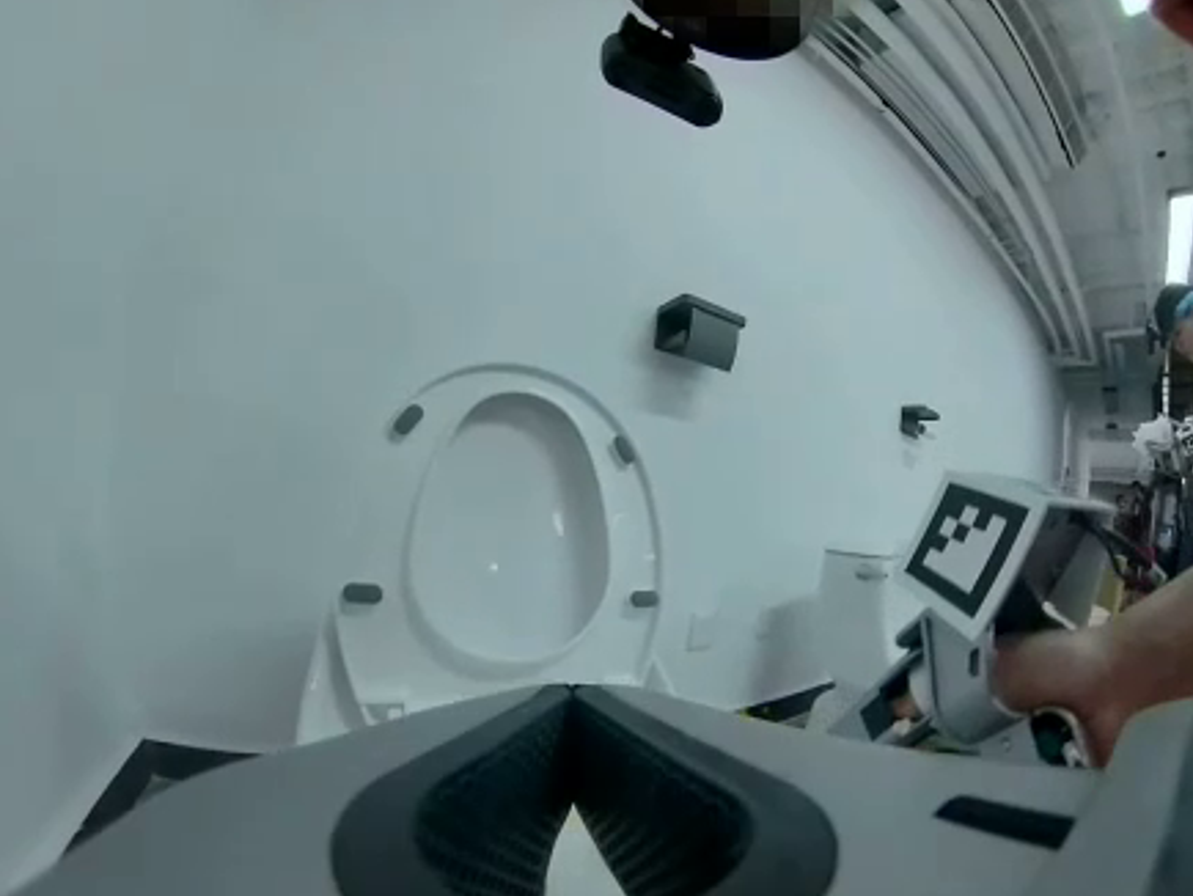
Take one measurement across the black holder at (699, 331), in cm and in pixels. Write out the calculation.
Physical size ≈ 16.2 cm
Opposite edges: (659, 317), (735, 342)
Apparent size = √((735 − 659)² + (342 − 317)²) = 80 px
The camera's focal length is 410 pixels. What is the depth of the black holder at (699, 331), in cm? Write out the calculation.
Depth = focal length × physical size / apparent size = 410 × 16.2 / 80 = 83.0 cm
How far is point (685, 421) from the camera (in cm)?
86.8
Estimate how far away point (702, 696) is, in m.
0.954
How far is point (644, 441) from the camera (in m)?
0.832
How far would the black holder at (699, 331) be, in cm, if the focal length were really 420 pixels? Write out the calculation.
Depth = focal length × physical size / apparent size = 420 × 16.2 / 80 = 85.0 cm
